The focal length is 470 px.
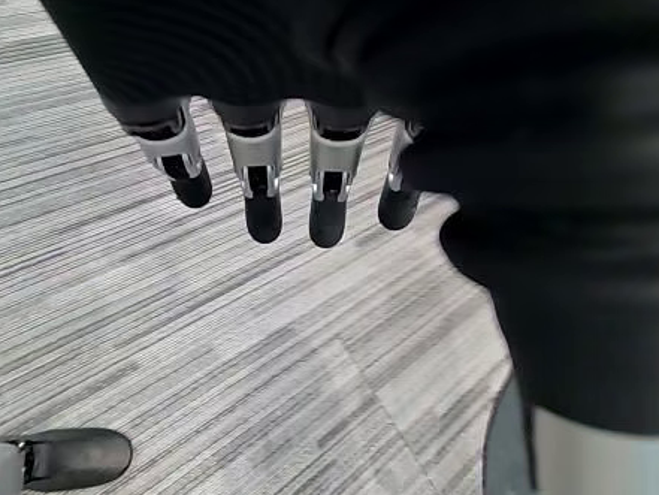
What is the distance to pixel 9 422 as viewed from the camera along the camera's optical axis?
44.4cm

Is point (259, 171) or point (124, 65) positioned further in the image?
point (259, 171)

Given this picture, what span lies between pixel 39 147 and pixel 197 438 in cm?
39.8

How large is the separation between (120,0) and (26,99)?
0.635 m

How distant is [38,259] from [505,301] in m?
0.573

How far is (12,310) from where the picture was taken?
48.5 cm

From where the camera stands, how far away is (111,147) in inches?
23.97

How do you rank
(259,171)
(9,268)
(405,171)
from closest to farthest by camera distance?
1. (405,171)
2. (259,171)
3. (9,268)

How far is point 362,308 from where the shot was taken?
698 millimetres

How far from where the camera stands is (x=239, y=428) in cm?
54.5

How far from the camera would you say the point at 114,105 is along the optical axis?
0.318ft

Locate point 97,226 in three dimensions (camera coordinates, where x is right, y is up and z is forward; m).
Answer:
(-0.280, 0.025, 0.561)

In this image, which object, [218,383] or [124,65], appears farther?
[218,383]

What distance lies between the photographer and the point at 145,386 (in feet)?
1.688

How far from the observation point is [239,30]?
0.071m

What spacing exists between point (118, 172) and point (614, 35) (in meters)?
0.634

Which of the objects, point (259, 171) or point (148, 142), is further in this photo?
point (259, 171)

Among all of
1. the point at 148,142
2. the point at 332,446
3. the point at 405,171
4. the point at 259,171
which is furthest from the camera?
the point at 332,446

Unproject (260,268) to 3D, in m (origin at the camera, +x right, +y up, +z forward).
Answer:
(-0.095, -0.029, 0.643)

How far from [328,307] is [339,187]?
1.708 feet

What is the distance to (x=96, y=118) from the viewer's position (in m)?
0.615

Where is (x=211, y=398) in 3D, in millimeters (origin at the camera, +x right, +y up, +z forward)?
(-143, -183, 543)

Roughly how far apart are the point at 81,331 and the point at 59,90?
314 mm
